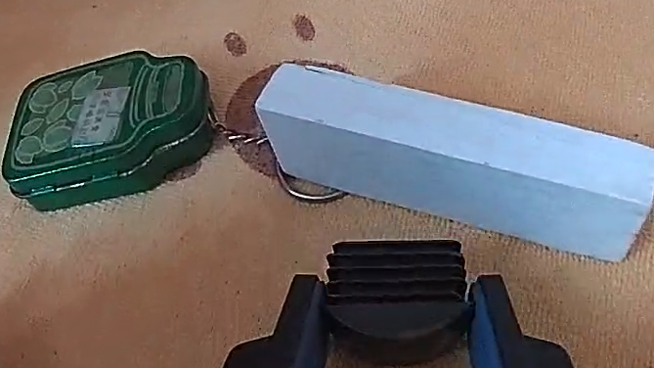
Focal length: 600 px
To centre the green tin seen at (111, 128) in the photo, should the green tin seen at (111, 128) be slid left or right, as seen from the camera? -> Right.
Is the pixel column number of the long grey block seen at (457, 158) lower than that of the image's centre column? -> No.
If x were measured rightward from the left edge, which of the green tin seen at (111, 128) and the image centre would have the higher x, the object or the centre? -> The centre.
